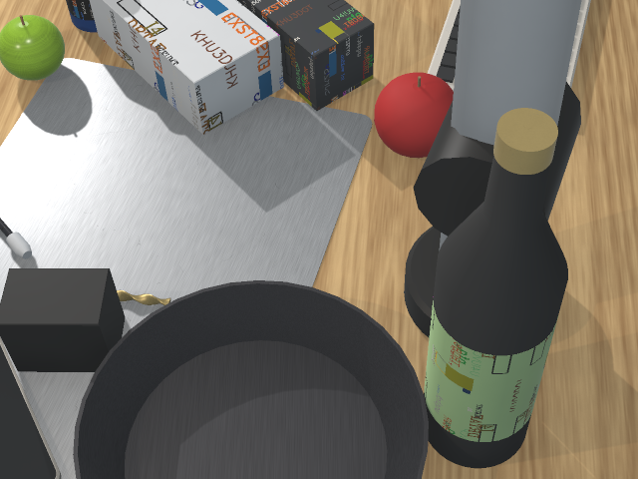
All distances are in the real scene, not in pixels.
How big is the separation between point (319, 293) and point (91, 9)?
0.415m

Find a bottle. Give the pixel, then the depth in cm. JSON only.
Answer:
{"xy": [495, 303], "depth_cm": 57.7}

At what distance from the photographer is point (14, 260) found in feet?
2.795

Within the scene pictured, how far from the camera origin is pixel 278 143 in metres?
0.924

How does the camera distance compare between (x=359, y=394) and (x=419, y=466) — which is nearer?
(x=419, y=466)

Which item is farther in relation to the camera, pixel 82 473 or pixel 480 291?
pixel 82 473

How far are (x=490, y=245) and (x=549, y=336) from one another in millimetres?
92

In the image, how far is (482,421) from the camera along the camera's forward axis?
674 millimetres

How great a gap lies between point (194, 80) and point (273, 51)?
8.4 cm

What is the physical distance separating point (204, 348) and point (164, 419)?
2.49 inches

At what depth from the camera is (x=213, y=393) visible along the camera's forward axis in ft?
2.511

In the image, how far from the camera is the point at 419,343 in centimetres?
79.3

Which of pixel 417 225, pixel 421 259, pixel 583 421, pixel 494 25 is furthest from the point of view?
pixel 417 225

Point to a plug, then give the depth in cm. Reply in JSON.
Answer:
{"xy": [16, 241], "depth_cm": 84.7}

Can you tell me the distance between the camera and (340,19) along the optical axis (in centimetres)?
92.2

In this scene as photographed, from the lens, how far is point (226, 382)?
0.771 metres

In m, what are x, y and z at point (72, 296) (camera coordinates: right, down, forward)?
(-0.178, 0.041, 0.747)

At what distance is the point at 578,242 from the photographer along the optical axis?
0.847 metres

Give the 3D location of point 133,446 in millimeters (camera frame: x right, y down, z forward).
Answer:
(-133, 148, 741)
